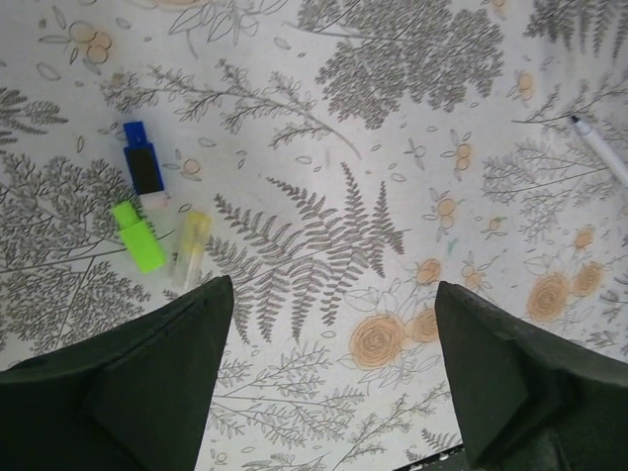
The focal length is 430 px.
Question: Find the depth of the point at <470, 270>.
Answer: 28.9 cm

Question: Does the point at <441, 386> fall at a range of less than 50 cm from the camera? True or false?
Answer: true

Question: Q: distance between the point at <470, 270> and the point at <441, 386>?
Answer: 9.0 cm

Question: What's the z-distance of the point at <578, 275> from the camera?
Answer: 32.3 cm

